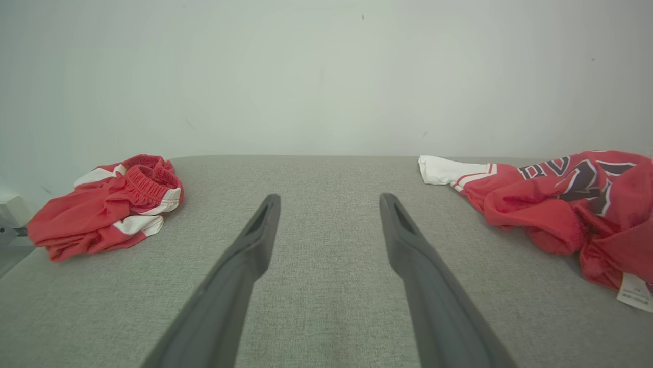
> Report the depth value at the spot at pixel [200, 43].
I'd estimate 51 centimeters.
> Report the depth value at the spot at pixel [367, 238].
I'd estimate 26 centimeters.
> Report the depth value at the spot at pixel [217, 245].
I'd estimate 25 centimeters.
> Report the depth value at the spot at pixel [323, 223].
I'd estimate 28 centimeters.
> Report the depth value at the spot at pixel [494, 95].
I'd estimate 58 centimeters.
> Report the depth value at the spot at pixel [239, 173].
I'd estimate 39 centimeters.
